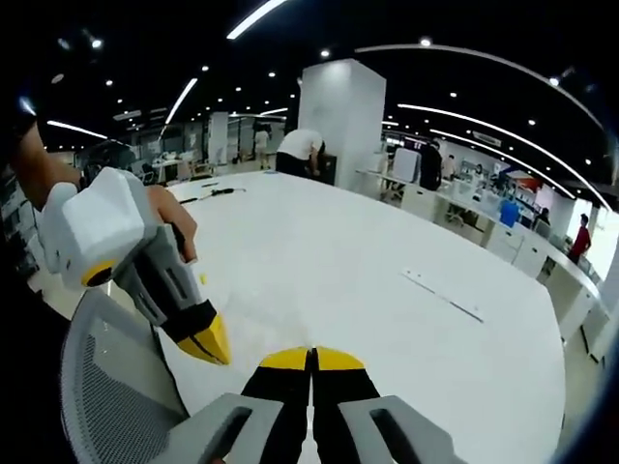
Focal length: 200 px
Q1. Range to point [446, 393]? In millimetres, please. Format: JSON
A1. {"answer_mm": 213}

Q2. Can you tell me whether the table at [368, 261] or the thin strip at [439, 295] is closer to the camera? Format: JSON
A2. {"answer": "thin strip"}

Q3. Say the depth of point [309, 214]. In millimetres, please. Format: JSON
A3. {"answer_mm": 777}

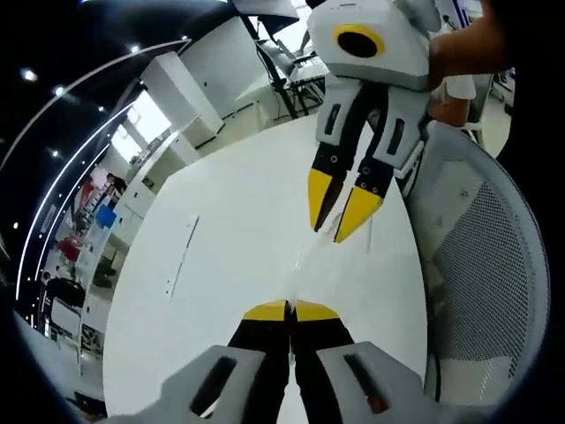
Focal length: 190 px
Q4. Range to the broad white table at [238, 230]? In millimetres, please. Format: JSON
A4. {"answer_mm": 461}

Q5. Can you tell me whether point [313, 248] or the white worktop at [222, 266] is closer to the camera? Format: JSON
A5. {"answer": "point [313, 248]"}

Q6. Say the depth of point [335, 148]. In millimetres, please. Format: JSON
A6. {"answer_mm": 137}

